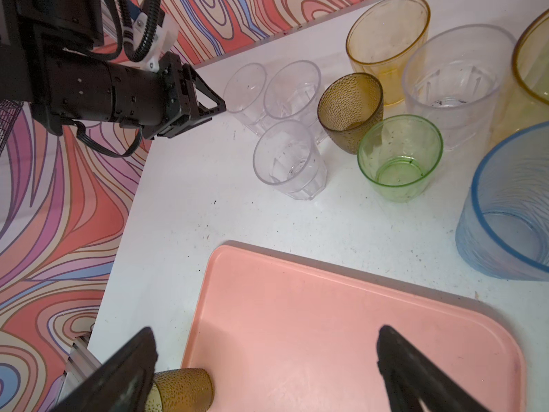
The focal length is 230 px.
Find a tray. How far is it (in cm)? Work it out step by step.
Pixel: (321, 308)
Edges: (191, 328), (506, 328)
Span in the image = 506 - 191 = 315 px
Physical span: about 39.1 cm
Depth = focal length * physical span / span in the image = 230 * 39.1 / 315 = 28.5 cm
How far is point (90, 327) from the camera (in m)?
0.61
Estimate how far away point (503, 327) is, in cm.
21.2
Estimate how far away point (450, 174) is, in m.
0.27
